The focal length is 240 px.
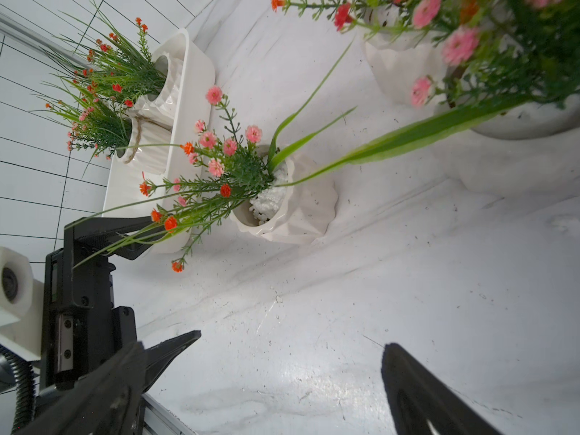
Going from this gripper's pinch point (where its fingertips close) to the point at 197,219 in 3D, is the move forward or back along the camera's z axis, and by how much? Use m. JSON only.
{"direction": "forward", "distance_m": 0.073}

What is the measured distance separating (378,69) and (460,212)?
12.3cm

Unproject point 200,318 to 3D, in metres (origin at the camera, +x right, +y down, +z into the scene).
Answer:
(-0.136, 0.142, 0.352)

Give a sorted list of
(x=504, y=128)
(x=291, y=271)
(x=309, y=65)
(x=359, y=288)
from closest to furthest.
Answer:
(x=504, y=128) → (x=359, y=288) → (x=291, y=271) → (x=309, y=65)

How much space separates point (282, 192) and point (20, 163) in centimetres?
75.8

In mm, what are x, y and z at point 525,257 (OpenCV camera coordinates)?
(155, 25, 181)

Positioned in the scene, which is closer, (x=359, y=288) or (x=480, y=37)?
(x=480, y=37)

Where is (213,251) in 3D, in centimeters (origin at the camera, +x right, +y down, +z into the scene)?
(-11.7, 4.7, 35.8)

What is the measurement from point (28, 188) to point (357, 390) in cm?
82.5

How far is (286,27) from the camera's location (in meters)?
0.342

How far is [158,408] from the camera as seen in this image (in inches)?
14.85

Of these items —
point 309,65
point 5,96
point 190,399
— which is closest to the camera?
point 309,65

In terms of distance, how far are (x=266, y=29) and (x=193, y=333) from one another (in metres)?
0.396

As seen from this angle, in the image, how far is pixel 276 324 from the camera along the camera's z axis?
10.98 inches

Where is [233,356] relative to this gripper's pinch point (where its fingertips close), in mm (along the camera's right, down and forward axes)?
(-62, 116, 211)

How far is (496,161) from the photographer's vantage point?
0.480 feet

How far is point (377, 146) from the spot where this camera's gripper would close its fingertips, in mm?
100

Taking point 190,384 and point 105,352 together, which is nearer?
point 105,352

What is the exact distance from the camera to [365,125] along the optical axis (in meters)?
0.256

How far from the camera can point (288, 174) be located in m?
0.203

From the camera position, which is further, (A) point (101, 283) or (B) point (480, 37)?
(A) point (101, 283)

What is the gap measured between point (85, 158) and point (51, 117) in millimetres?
122

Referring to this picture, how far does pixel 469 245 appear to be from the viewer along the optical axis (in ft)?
0.650

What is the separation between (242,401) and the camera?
288 mm

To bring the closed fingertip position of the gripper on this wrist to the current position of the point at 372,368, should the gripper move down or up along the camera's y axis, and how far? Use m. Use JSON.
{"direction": "down", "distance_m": 0.071}

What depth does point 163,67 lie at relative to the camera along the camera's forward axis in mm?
382

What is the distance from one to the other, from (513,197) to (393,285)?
0.327 feet
